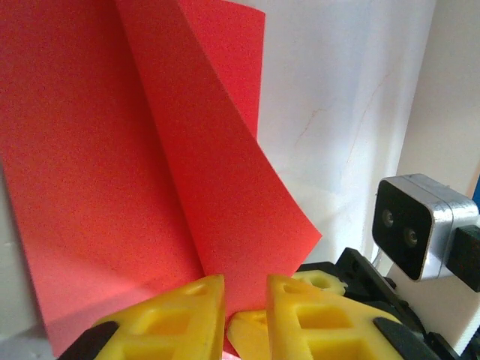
Measured sideways from the fingers, the position of the sheet at column 151, row 150 is 31 mm left.
In the wrist camera image, the vertical offset of the sheet at column 151, row 150 from the gripper's pointing line is 39 mm up.
In the gripper's forward direction, the gap from the tips to the sheet at column 151, row 150 measures 21 mm.
